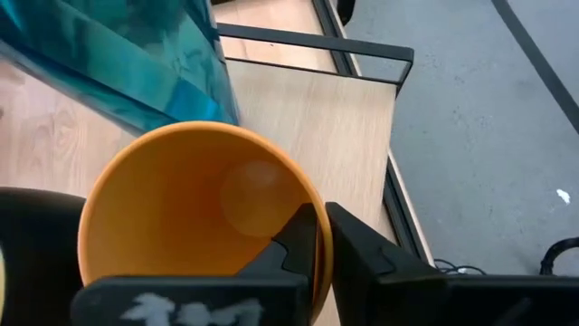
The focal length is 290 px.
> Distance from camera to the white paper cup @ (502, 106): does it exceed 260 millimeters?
I don't see any white paper cup in this image.
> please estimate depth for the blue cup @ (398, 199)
No blue cup in view, so I can't say.
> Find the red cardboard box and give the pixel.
I'd need a view that shows the red cardboard box, and this one doesn't.
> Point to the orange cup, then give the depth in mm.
(200, 217), 148 millimeters
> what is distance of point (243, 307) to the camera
~35 millimeters
